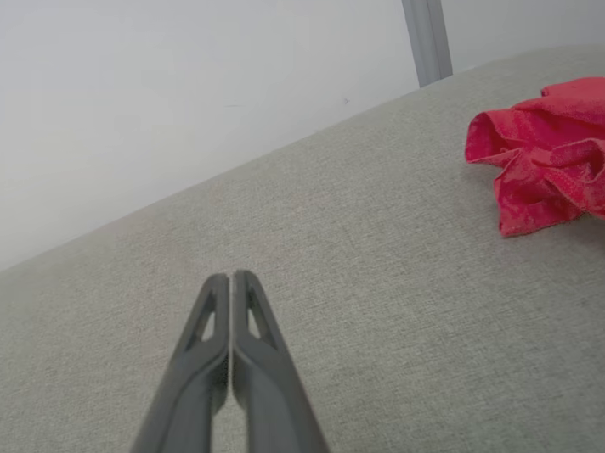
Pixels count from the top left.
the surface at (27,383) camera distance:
11.2 inches
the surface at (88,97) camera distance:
20.8 inches
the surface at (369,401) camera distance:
8.3 inches
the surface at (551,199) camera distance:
9.7 inches
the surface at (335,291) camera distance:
10.3 inches
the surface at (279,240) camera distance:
12.2 inches
